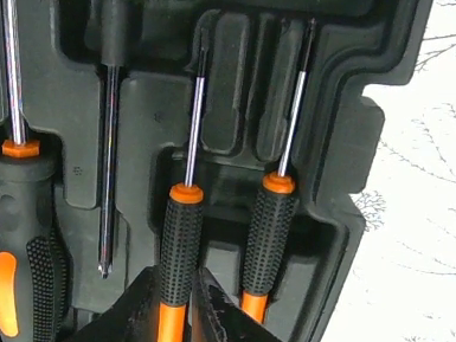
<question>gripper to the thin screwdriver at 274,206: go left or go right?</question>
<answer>Right.</answer>
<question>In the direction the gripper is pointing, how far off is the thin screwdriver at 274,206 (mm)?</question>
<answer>20 millimeters.</answer>
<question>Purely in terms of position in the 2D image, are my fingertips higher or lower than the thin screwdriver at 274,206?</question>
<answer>Lower.</answer>
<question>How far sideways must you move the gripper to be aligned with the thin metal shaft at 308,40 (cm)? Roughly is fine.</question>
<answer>Right: 4 centimeters.</answer>
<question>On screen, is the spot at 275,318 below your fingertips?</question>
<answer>Yes.</answer>
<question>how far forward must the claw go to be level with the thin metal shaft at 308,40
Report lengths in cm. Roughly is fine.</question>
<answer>4 centimeters.</answer>
